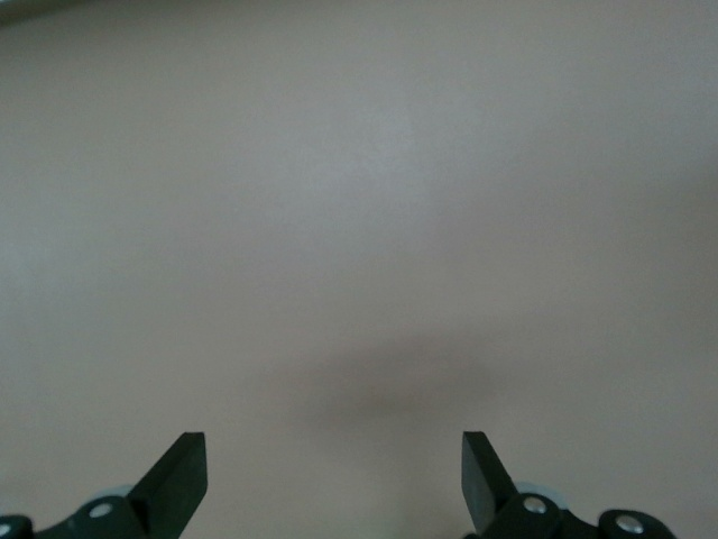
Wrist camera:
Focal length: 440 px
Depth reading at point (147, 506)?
0.11 m
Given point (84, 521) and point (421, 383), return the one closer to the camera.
point (84, 521)
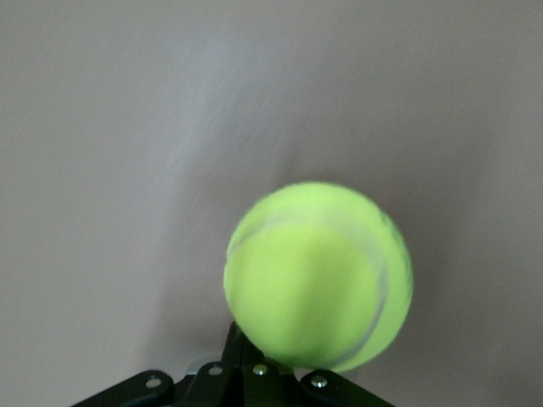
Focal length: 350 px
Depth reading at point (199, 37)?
0.15 m
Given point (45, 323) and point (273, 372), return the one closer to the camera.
point (273, 372)
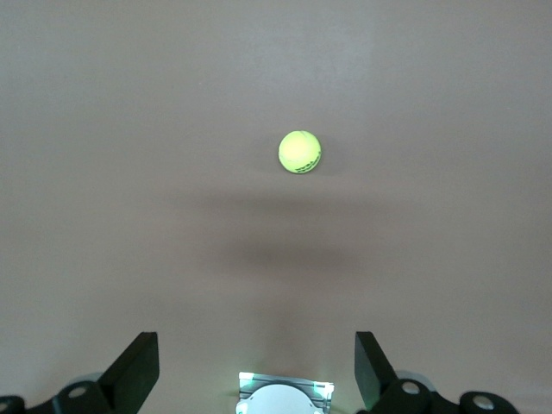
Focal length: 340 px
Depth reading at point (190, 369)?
0.69 m
